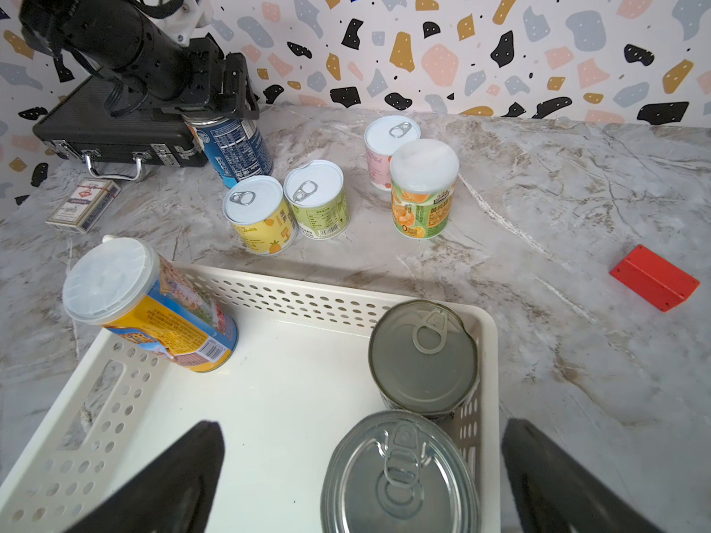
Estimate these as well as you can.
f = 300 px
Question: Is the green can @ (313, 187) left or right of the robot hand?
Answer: left

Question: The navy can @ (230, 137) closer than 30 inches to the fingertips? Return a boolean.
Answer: True

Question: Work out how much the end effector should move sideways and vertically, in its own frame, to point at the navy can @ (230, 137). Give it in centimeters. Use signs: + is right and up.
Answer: (-17.9, 5.1)

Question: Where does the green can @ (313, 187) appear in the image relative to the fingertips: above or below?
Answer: Above

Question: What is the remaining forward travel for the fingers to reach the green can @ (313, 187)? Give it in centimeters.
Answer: 30.4

